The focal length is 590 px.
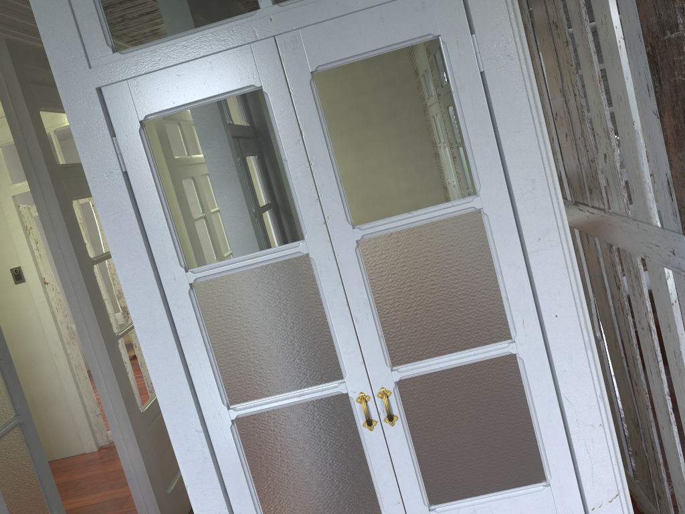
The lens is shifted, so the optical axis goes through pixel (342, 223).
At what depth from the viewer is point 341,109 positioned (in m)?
1.64

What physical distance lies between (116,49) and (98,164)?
0.33 m

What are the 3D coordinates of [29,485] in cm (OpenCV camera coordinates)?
(-120, 100, 228)

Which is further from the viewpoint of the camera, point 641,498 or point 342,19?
point 641,498

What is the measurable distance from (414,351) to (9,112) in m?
2.36

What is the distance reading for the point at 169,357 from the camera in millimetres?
1744

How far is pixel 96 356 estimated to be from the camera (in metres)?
3.04

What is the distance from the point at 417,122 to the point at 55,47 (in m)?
1.02

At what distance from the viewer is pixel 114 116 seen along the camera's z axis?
1.67 m

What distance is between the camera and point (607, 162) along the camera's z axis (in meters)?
1.93

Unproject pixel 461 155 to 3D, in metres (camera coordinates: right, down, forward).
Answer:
(0.33, -0.19, 1.64)

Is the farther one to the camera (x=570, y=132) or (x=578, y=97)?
(x=570, y=132)

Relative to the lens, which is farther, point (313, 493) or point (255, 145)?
point (313, 493)

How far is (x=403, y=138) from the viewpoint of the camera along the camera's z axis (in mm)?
1645

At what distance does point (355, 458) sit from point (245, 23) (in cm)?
129

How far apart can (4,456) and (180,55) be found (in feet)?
5.39

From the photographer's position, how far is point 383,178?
1.66 m

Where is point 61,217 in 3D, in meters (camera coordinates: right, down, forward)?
(-1.40, -0.03, 2.95)

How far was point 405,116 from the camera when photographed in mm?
1637

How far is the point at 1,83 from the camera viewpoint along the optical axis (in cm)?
288

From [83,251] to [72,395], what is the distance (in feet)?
7.68

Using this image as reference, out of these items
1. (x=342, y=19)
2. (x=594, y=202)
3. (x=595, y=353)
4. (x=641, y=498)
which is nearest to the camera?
(x=342, y=19)

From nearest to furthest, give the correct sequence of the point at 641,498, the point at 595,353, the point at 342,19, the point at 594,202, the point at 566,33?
the point at 342,19 → the point at 595,353 → the point at 566,33 → the point at 594,202 → the point at 641,498
